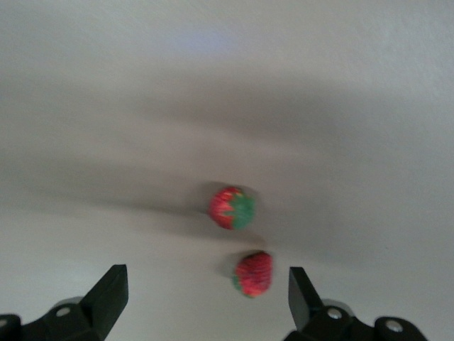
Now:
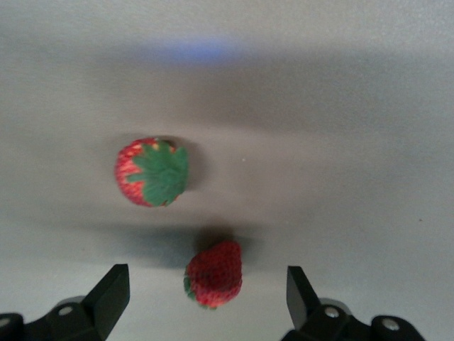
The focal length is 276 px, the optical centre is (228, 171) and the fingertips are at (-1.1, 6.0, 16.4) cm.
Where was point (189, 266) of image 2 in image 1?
[236, 268]
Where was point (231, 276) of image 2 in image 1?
[265, 276]
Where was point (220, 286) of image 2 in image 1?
[259, 282]
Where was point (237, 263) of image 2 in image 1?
[269, 268]
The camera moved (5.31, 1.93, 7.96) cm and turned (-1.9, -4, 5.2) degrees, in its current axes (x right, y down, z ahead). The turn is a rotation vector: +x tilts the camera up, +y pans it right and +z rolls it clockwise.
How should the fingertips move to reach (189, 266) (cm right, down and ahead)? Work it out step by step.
Same point in image 1: (236, 268)
Lens distortion: small
With the camera's turn undone = (236, 268) rotated by (1.9, 4, -5.2) degrees = (263, 256)
Shift in x = 263 − 189 = 74 px
Pixels from centre = 263 − 228 = 35 px
Depth = (focal length × move right − pixels from centre × move ahead) ÷ shift = (276 × 5.31 − 35 × 7.96) ÷ 74 = (1465.56 − 278.6) ÷ 74 = 1186.96 ÷ 74 = 16.0 cm
Right of the camera = (x − centre x) × depth ÷ focal length = (189 − 228) × 16.0 ÷ 276 = -2.3 cm
Down from the camera = (y − centre y) × depth ÷ focal length = (266 − 171) × 16.0 ÷ 276 = 5.5 cm
From the fingertips = (right, down, depth) − fingertips = (-2.3, 5.5, 16.0) − (-1.1, 6.0, 16.4) = (-1.2, -0.5, -0.4) cm
If I closed now, would that point be between the fingertips? yes
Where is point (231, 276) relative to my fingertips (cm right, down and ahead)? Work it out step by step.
Same point in image 1: (265, 276)
Lens distortion: small
With the camera's turn undone = (265, 276) rotated by (1.9, 4, -5.2) degrees = (293, 262)
Shift in x = 293 − 231 = 62 px
Pixels from centre = 293 − 228 = 65 px
Depth = (focal length × move right − pixels from centre × move ahead) ÷ shift = (276 × 5.31 − 65 × 7.96) ÷ 62 = (1465.56 − 517.4) ÷ 62 = 948.16 ÷ 62 = 15.3 cm
Right of the camera = (x − centre x) × depth ÷ focal length = (231 − 228) × 15.3 ÷ 276 = 0.2 cm
Down from the camera = (y − centre y) × depth ÷ focal length = (276 − 171) × 15.3 ÷ 276 = 5.8 cm
From the fingertips = (right, down, depth) − fingertips = (0.2, 5.8, 15.3) − (-1.1, 6.0, 16.4) = (1.3, -0.2, -1.1) cm
If I closed now, would that point be between the fingertips? yes
